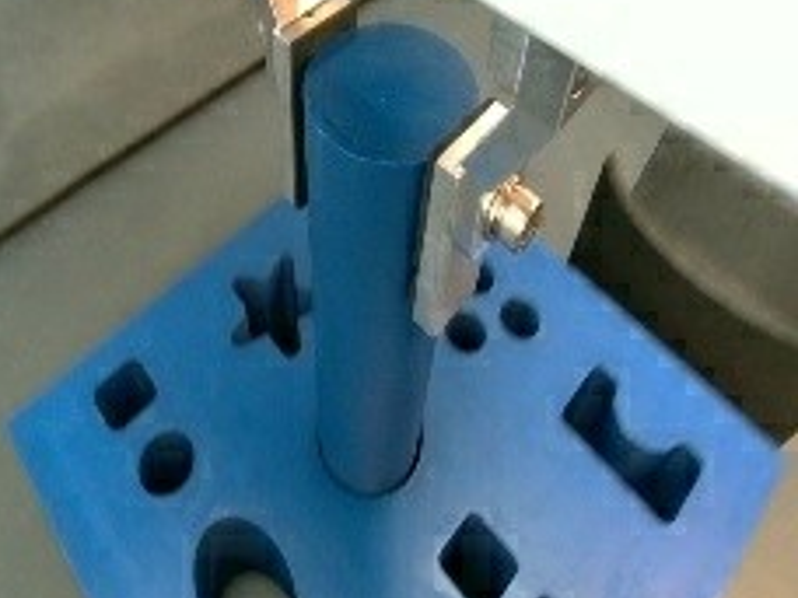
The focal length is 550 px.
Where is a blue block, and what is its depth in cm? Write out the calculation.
Location: (579, 508)
Endpoints: (40, 496), (768, 496)
Apparent size = 768 − 40 = 728 px
True size ≈ 28.5 cm
Depth = focal length × true size / apparent size = 550 × 28.5 / 728 = 21.5 cm
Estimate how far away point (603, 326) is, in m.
0.249
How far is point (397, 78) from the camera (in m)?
0.128
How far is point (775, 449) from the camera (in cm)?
23.6
